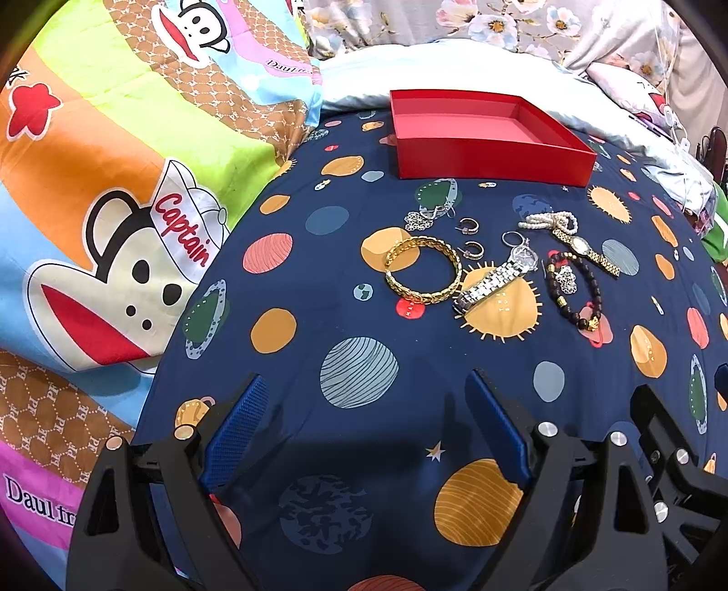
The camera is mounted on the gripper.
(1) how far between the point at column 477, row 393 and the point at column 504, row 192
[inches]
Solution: ~8.9 inches
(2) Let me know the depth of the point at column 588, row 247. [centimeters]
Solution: Somewhere near 18.9 centimeters.
